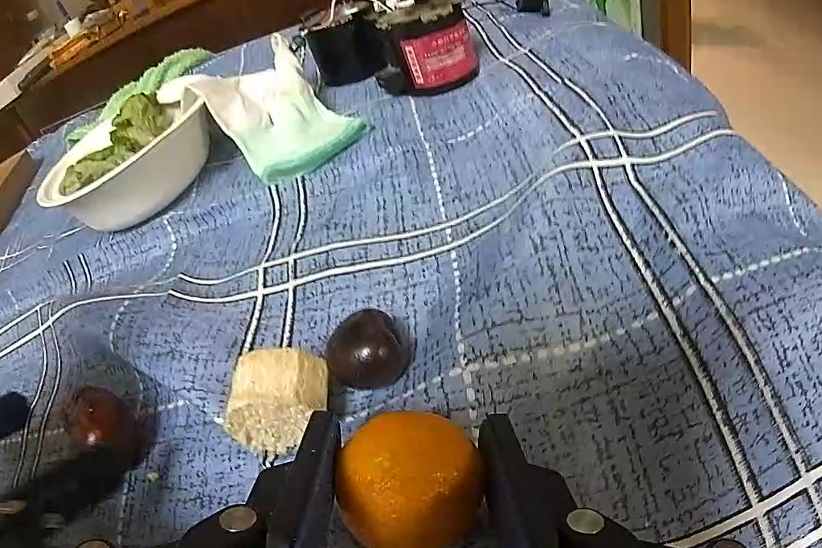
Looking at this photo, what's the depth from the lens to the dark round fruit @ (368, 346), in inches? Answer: 6.0 in
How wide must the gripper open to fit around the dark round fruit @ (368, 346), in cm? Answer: 2.6 cm
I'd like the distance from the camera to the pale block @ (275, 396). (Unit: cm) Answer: 14.2 cm
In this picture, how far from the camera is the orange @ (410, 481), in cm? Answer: 9.6 cm
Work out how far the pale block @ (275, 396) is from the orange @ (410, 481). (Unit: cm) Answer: 6.1 cm
